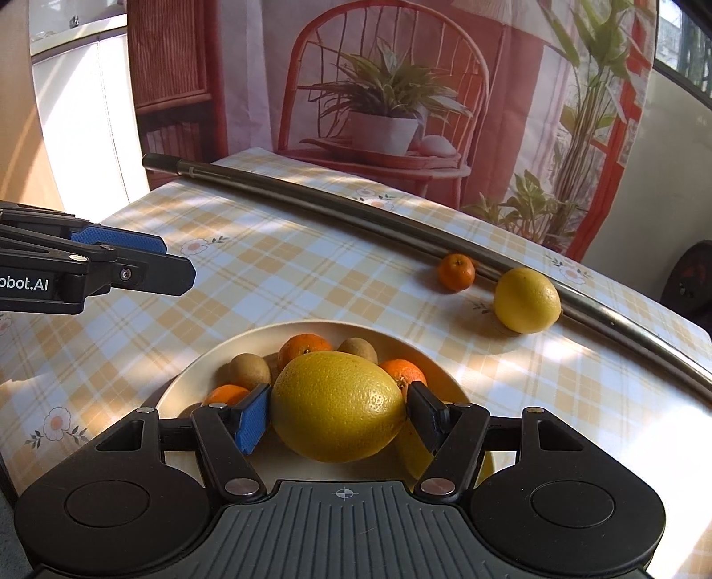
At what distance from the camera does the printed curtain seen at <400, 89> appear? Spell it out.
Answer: Five hundred twenty-five millimetres.
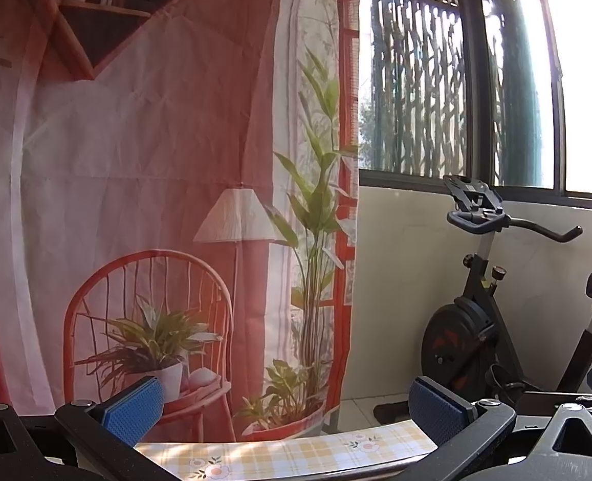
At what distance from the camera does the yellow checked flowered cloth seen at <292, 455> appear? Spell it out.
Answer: Five hundred sixty-one millimetres.
